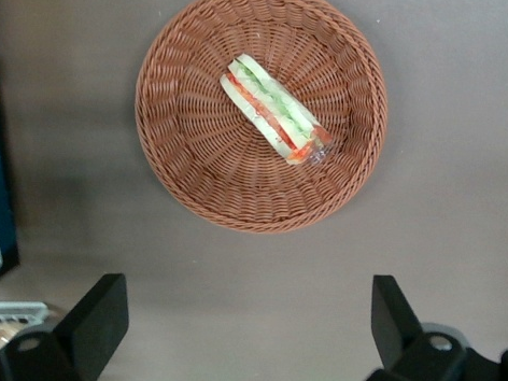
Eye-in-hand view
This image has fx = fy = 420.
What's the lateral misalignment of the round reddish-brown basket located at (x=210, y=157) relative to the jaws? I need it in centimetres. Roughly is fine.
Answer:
Estimate: 8 centimetres left.
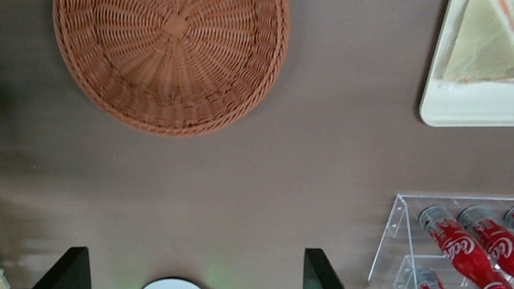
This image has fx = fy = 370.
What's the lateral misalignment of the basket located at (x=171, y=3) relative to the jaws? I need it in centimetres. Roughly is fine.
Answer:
Estimate: 6 centimetres left.
